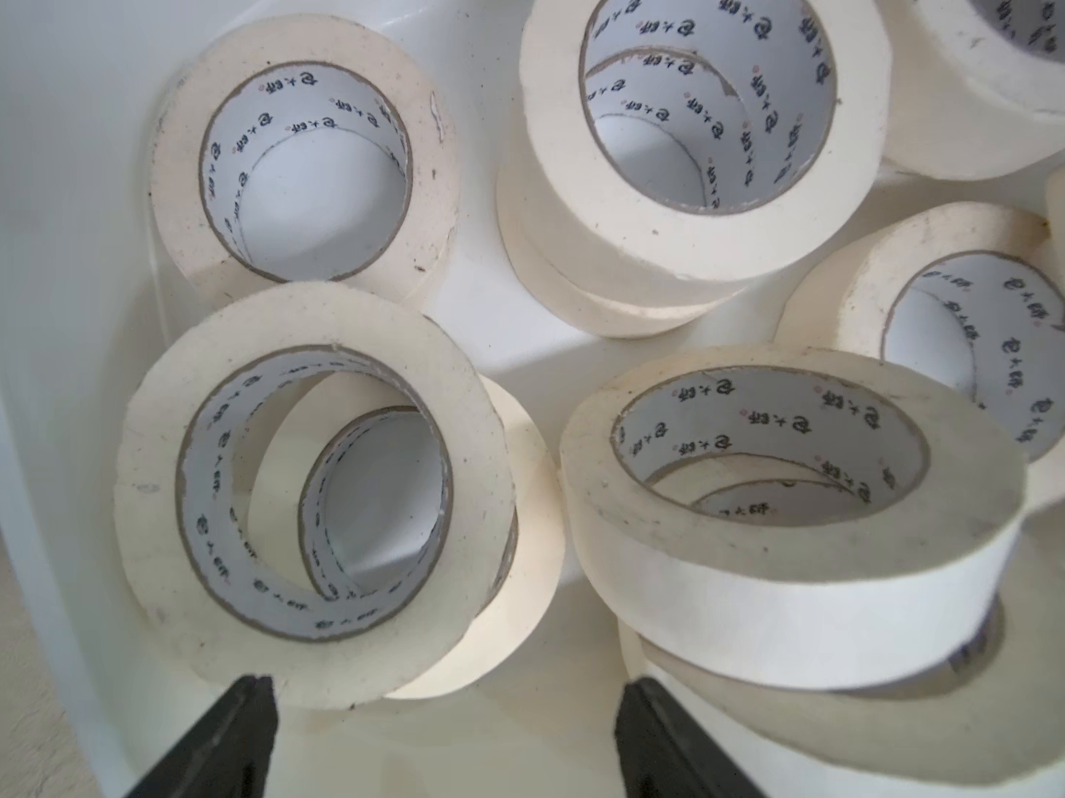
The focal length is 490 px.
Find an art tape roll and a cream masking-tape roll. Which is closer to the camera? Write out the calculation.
Art tape roll: at (340, 651), depth ≈ 13.7 cm
Cream masking-tape roll: at (938, 296), depth ≈ 21.8 cm
Depths: 13.7 < 21.8
Answer: art tape roll
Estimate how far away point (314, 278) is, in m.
0.213
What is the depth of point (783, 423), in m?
0.178
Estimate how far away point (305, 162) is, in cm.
21.6
